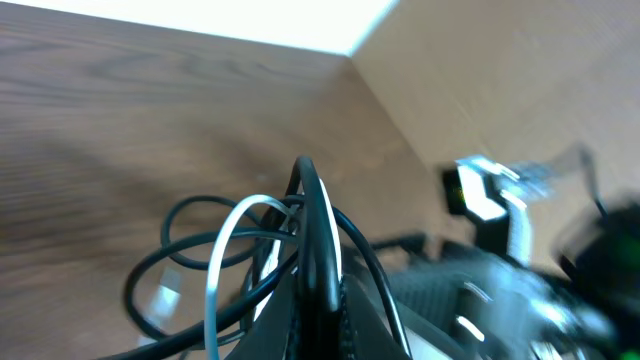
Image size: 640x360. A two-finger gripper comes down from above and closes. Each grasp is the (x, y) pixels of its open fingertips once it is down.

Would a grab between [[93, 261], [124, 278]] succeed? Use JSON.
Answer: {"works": false, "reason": "finger_hits_object"}

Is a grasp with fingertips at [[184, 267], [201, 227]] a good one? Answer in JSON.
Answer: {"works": false, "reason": "blocked"}

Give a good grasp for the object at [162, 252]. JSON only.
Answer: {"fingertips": [[130, 256], [164, 274]]}

